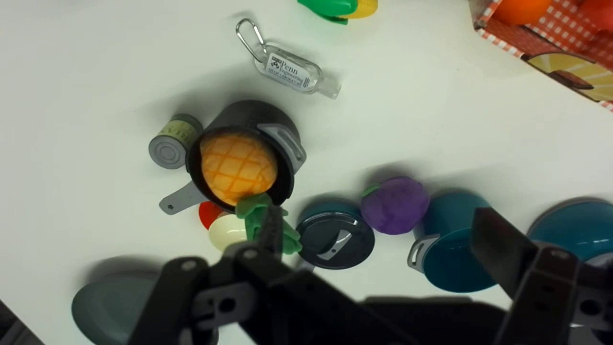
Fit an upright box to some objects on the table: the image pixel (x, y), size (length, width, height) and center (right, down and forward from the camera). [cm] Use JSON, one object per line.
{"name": "hand sanitizer bottle", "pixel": [296, 72], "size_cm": [12.6, 3.7, 2.0], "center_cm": [-2.2, -11.6, 38.3]}
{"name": "purple toy vegetable", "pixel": [394, 206], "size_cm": [7.6, 5.8, 6.3], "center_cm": [10.9, 3.4, 44.5]}

